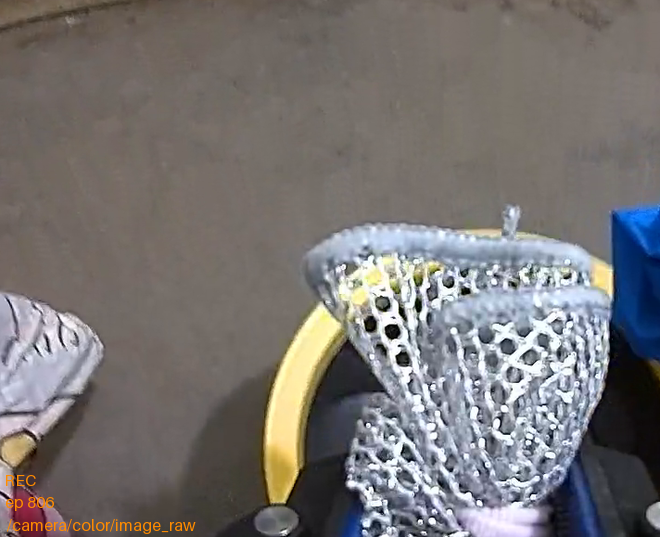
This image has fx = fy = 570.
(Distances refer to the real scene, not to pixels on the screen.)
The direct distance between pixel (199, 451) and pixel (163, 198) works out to 32 centimetres.
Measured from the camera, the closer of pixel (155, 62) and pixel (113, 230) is pixel (113, 230).
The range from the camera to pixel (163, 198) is 72 centimetres.
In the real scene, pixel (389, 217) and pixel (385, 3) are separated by 45 centimetres, point to point.
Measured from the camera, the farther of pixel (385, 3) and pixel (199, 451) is pixel (385, 3).
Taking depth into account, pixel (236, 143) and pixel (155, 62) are 24 centimetres apart.
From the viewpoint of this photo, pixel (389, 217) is 70 centimetres away.
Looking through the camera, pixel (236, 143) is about 76 centimetres away.
